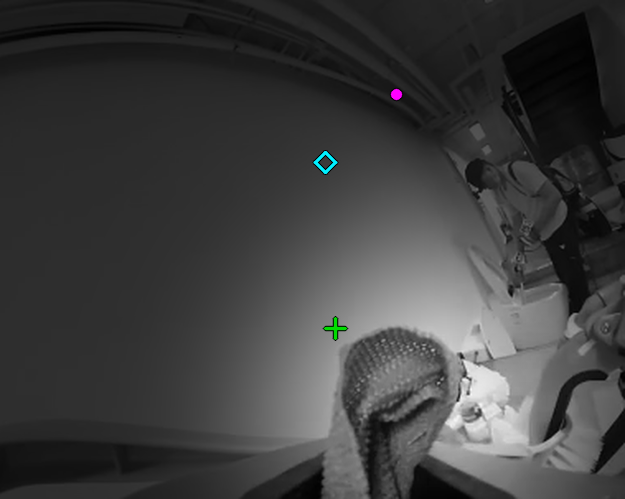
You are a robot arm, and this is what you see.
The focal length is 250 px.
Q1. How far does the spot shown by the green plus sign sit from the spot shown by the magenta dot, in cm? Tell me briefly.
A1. Just about 228.2 cm.

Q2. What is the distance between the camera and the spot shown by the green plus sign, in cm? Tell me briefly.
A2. About 73.4 cm from the camera.

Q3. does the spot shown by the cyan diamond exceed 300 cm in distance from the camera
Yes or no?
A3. no

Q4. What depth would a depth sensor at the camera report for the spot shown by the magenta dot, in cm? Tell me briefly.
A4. Depth: 211.7 cm.

